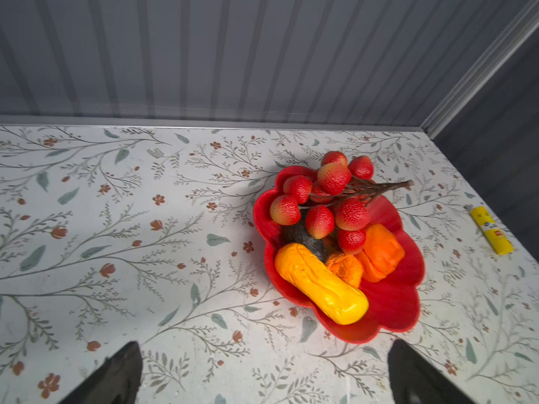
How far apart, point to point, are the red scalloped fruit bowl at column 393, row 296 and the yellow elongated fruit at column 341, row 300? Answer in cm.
10.5 cm
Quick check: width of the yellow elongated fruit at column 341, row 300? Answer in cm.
3.8 cm
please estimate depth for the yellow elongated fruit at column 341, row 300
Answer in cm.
28.5 cm
